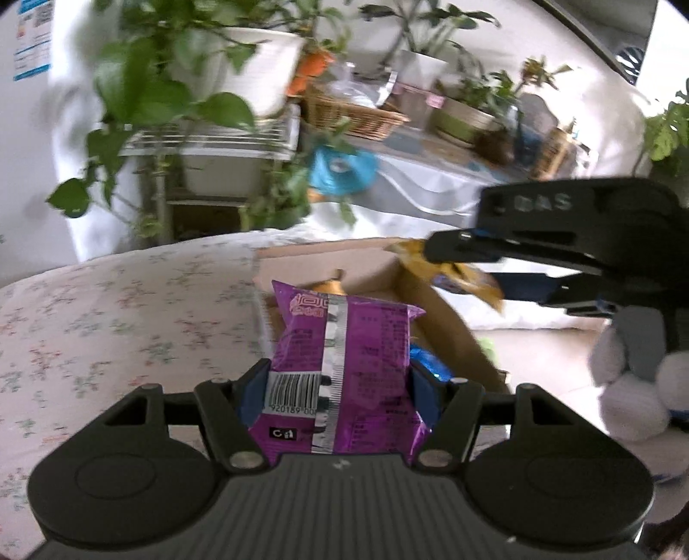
From the viewpoint, the counter near (107, 309) is farther than the purple packet near (345, 365) by approximately 7.0 in.
Comparing point (131, 58) with point (225, 220), the object at greater depth is point (225, 220).
The distance between the lens and point (262, 28) is 11.6 in.
Looking through the camera, point (418, 60) is about 21.5 in away.
Between point (186, 77) and point (320, 110), the one closer to the camera is point (186, 77).
Taking depth into account, the purple packet near (345, 365) and the counter near (107, 309) are 13.2 in apart.
